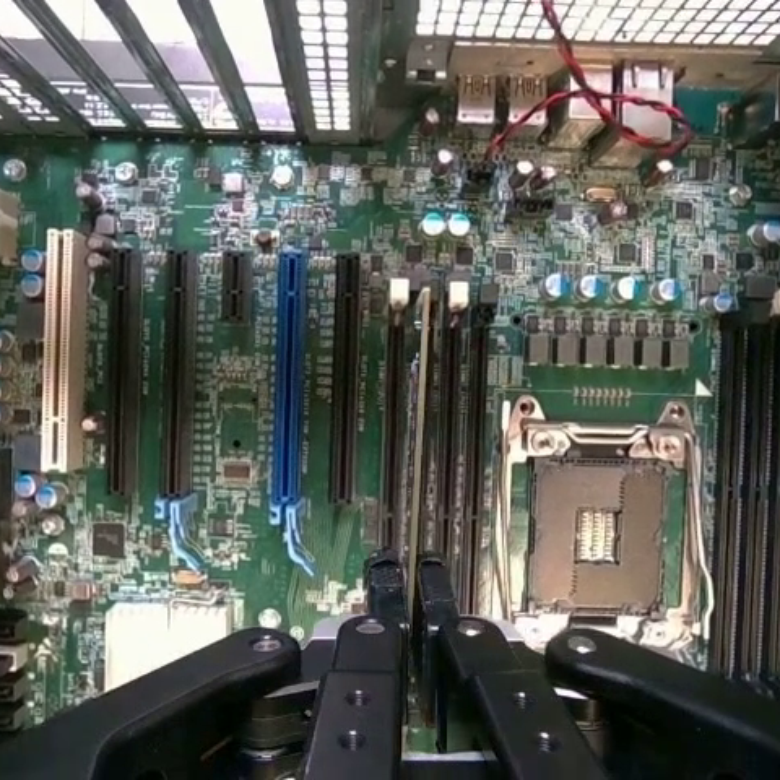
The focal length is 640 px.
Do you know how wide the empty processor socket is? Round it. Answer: Best guess: 5 centimetres.
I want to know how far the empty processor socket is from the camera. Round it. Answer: It's 24 centimetres away.
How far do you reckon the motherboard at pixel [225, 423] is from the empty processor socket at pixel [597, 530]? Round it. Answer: I get 14 centimetres.
